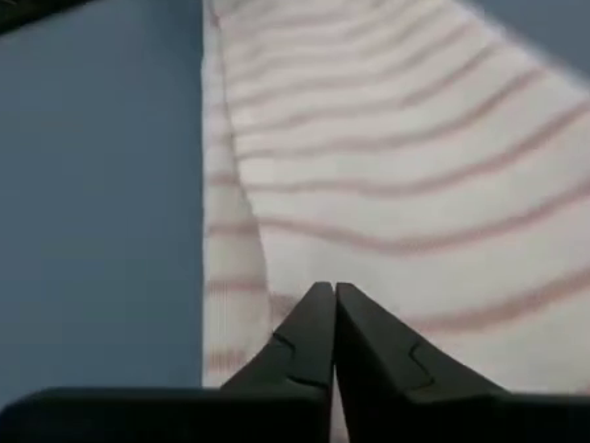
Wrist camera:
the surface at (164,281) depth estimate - 182 mm.
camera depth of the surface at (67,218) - 227 mm.
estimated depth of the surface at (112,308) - 178 mm.
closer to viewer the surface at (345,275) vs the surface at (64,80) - The surface at (345,275).
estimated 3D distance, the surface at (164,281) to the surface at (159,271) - 7 mm.
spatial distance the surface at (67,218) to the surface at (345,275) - 154 mm.
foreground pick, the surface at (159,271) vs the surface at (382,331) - The surface at (382,331).
